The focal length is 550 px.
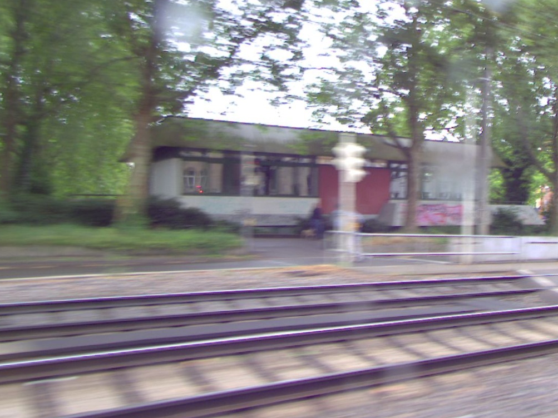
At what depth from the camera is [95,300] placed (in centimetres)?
709

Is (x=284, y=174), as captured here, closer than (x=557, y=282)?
No

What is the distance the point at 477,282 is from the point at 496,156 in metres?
24.7

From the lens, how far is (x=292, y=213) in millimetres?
26209

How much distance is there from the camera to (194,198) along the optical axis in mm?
26753

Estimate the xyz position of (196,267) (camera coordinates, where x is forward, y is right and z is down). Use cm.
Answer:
(1091, -158, 109)

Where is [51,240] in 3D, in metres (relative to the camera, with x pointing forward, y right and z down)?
(14.71, -5.68, 0.78)

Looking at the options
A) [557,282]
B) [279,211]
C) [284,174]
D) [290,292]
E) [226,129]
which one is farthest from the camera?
[284,174]

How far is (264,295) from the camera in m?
8.19

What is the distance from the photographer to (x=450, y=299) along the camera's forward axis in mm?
8554

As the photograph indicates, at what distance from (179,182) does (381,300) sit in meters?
19.8

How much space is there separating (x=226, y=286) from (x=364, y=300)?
2.63 m

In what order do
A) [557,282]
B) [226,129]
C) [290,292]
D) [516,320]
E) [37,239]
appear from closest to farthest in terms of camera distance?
[516,320] < [290,292] < [557,282] < [37,239] < [226,129]

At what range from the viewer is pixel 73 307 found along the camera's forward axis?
23.3 ft

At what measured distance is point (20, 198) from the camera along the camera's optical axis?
22038 mm

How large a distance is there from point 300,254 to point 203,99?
1091 centimetres

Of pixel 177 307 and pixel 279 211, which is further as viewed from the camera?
pixel 279 211

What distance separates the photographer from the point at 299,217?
2586 centimetres

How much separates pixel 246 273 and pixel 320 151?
72.2 feet

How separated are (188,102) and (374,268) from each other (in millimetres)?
13243

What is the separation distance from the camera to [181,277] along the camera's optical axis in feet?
29.8

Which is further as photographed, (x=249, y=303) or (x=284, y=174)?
(x=284, y=174)

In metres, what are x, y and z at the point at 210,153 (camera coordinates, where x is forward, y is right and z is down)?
(27.14, -3.23, -2.54)
